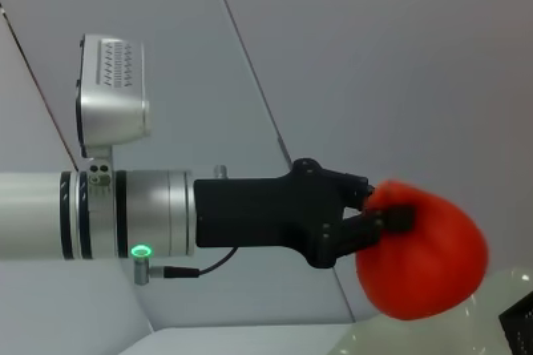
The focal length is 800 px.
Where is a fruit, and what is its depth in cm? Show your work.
Location: (420, 251)
Opposite edges: (399, 319), (440, 197)
Apparent span = √((440 - 399)² + (319 - 197)²) = 129 px
Physical span ≈ 7.9 cm
Distance from the camera = focal length · physical span / apparent span = 800 · 7.9 / 129 = 49.0 cm
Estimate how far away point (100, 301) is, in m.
1.118
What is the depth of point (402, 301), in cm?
49.0
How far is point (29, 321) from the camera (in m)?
1.051
